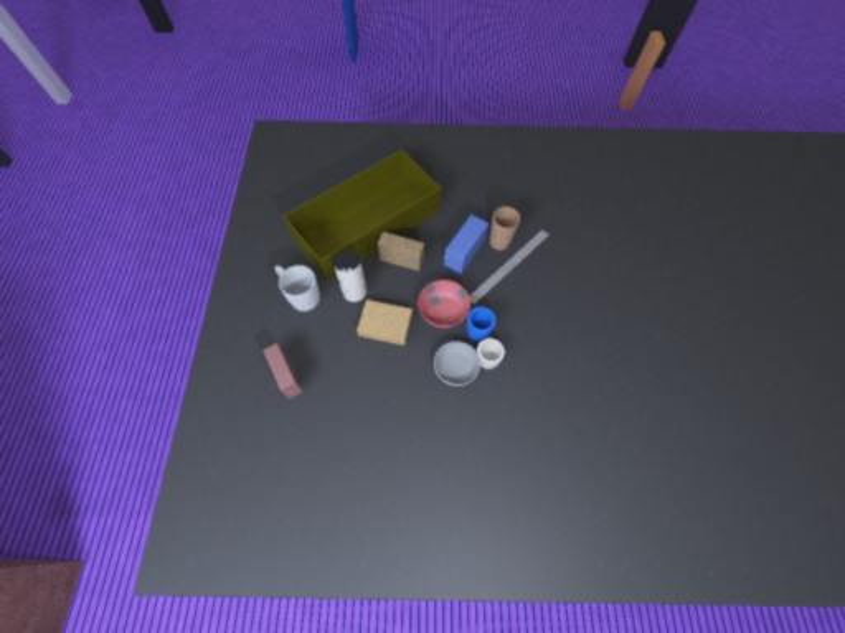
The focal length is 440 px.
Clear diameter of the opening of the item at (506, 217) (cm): 5.7
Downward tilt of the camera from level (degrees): 64
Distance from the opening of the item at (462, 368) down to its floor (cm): 3.0
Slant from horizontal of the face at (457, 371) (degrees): 1
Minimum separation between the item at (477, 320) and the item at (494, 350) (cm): 1.1
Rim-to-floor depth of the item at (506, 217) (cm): 9.0
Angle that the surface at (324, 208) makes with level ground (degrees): 89
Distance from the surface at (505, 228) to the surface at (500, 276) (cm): 11.4
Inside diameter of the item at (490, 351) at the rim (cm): 4.5
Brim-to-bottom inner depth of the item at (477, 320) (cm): 5.6
